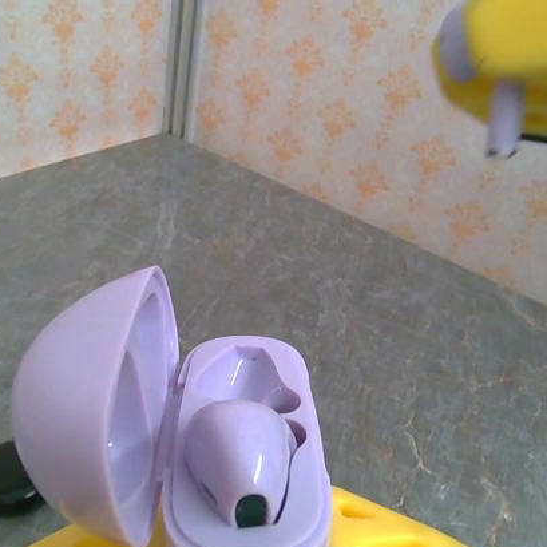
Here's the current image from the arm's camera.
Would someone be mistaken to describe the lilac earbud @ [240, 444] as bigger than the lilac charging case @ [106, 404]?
yes

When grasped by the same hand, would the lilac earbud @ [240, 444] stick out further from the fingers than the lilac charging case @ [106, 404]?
no

